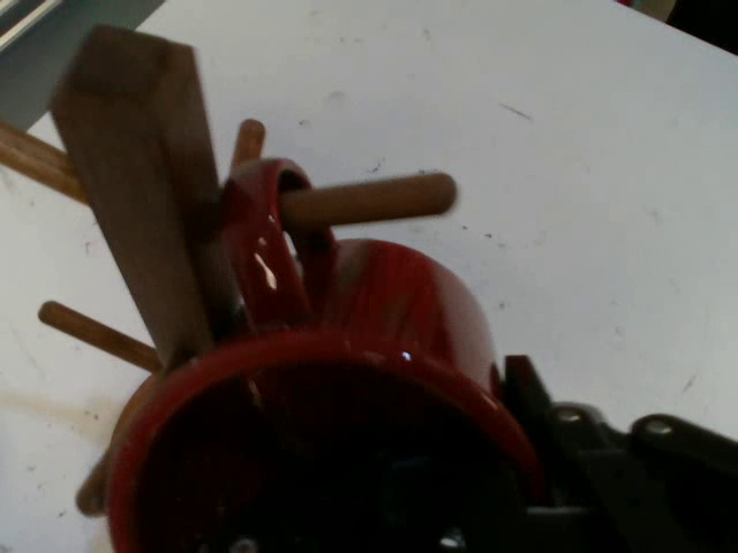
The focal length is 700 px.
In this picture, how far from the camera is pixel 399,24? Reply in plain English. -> I'd say 0.592 meters.
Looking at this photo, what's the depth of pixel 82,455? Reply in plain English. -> I'd say 0.408 meters.
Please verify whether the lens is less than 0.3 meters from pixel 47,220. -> Nope
